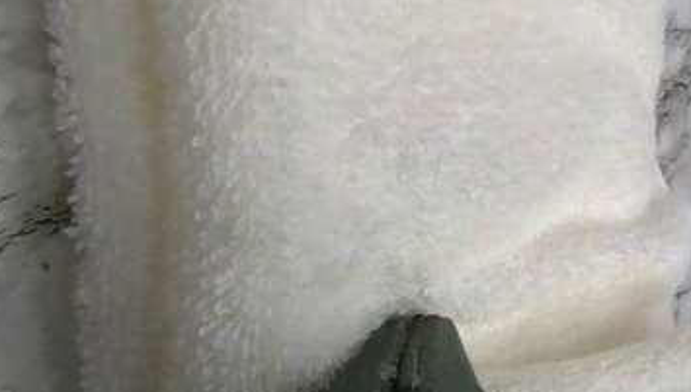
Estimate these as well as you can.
What's the range from the camera to point (436,350)? Roughly is fine. Spell it out.
=> twelve centimetres
What's the range from the camera to the cloth located at (397,43)? Roughly is fine. Spell it out.
=> thirteen centimetres
What's the range from the camera to point (270,313)? Roughly is fine. Spell it out.
=> twelve centimetres
What's the range from the camera to point (282,301)? Roughly is fine. Spell it out.
=> twelve centimetres
What's the range from the camera to point (47,119)? Roughly is fine. Spell it out.
=> ten centimetres
What's the range from the camera to point (473,197)? Roughly is fine. Spell it out.
=> fifteen centimetres
Guess how far point (241,248) is from the lens. Roughly is fine. Spell it out.
=> eleven centimetres
